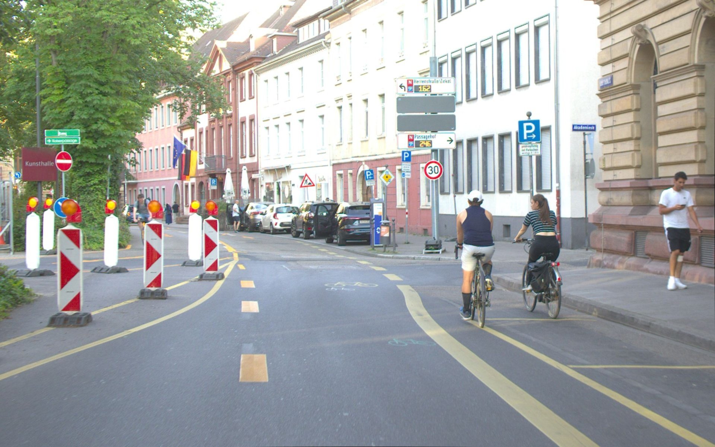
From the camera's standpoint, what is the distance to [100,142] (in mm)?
39291

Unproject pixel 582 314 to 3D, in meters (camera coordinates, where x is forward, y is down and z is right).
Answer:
(17.99, 1.33, 3.21)

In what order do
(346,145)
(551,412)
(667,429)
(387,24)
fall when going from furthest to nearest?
(346,145)
(387,24)
(551,412)
(667,429)

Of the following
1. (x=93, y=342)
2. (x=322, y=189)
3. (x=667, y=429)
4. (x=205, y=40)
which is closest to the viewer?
(x=667, y=429)

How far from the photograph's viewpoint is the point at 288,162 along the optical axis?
7936cm

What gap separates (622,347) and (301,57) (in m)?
64.1

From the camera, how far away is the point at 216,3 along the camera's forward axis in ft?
131

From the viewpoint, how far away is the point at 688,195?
63.6ft

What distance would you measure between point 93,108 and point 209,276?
16.0 m

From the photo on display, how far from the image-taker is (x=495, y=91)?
4622 centimetres

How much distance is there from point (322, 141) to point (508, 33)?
2922 centimetres

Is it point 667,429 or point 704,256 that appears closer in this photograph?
point 667,429

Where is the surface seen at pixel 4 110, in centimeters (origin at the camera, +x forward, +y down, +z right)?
(6992, -591, -1923)

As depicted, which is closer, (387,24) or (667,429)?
(667,429)

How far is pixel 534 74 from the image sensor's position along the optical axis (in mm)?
42479

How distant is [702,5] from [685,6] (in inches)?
34.9

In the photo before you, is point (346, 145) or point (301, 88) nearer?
point (346, 145)

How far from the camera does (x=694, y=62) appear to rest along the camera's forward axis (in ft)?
70.2

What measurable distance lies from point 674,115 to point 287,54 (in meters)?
56.7

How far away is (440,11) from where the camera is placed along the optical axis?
52.8m

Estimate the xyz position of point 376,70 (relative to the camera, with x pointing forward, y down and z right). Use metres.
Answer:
(62.32, -7.22, 1.05)

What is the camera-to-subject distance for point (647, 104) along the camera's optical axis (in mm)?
24235

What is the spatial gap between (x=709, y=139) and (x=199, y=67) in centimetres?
3469
